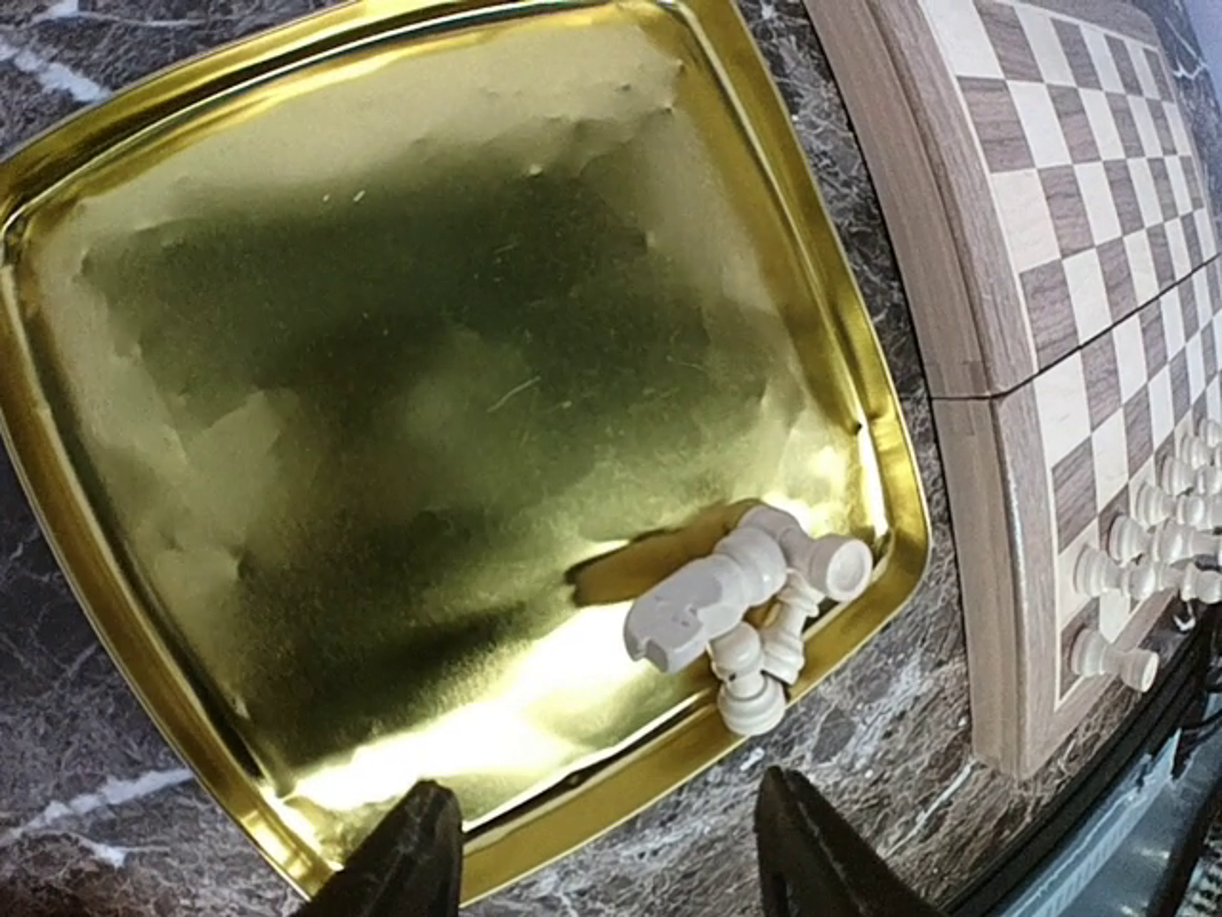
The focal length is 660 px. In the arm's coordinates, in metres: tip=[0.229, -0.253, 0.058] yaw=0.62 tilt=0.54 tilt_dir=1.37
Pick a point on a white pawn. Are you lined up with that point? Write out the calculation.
White pawn: at (753, 696)
Where the gripper would land: (526, 704)
Gap right in the image: about 0.048 m
Gap up in the image: about -0.002 m
Image right, in the arm's axes = (cos(yaw), sin(yaw)) = (cos(0.62), sin(0.62)) = (0.814, 0.581)
Image up, in the arm's axes = (-sin(yaw), cos(yaw)) = (-0.581, 0.814)
Move = gap right * image right + gap up * image up = 0.048 * (0.814, 0.581) + (-0.002) * (-0.581, 0.814) = (0.040, 0.026) m
Target = tip + move = (0.229, -0.253) + (0.040, 0.026) = (0.269, -0.227) m
Length of the move = sqrt(0.040^2 + 0.026^2) = 0.048 m
Lined up (within 0.02 m)? 0.048 >= 0.02, so no
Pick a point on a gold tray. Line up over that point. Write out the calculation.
Gold tray: at (409, 306)
Where the gripper would land: (526, 704)
Gap right in the image: about -0.021 m
Gap up in the image: about 0.083 m
Image right, in the arm's axes = (cos(yaw), sin(yaw)) = (cos(0.62), sin(0.62)) = (0.814, 0.581)
Image up, in the arm's axes = (-sin(yaw), cos(yaw)) = (-0.581, 0.814)
Move = gap right * image right + gap up * image up = -0.021 * (0.814, 0.581) + 0.083 * (-0.581, 0.814) = (-0.065, 0.055) m
Target = tip + move = (0.229, -0.253) + (-0.065, 0.055) = (0.164, -0.198) m
Length of the move = sqrt((-0.065)^2 + 0.055^2) = 0.085 m
Already lined up (within 0.02 m)? 0.085 >= 0.02, so no
